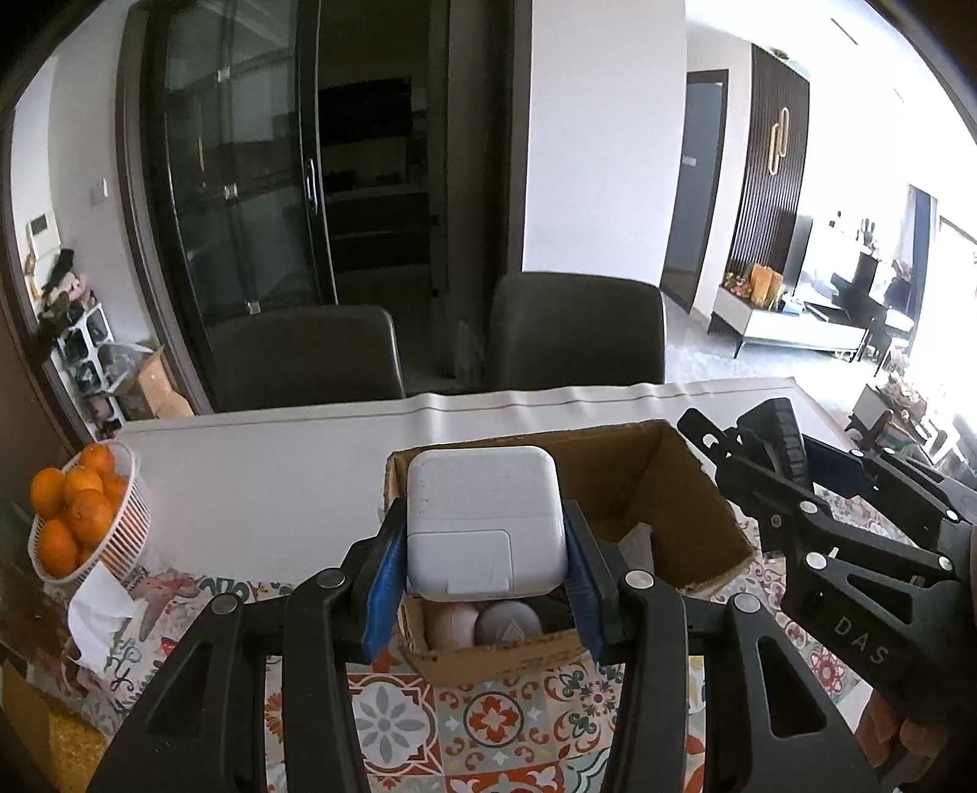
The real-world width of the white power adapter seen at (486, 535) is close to 42 millimeters.
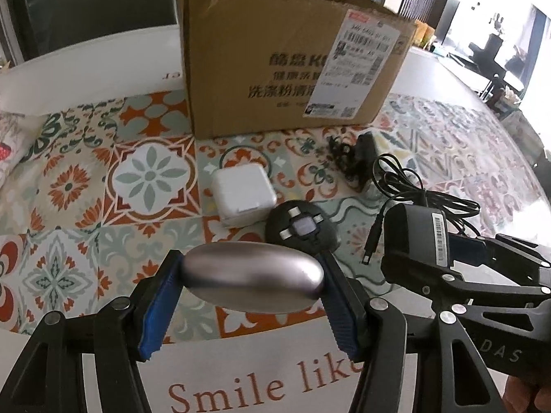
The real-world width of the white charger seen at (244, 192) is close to 46 millimeters.
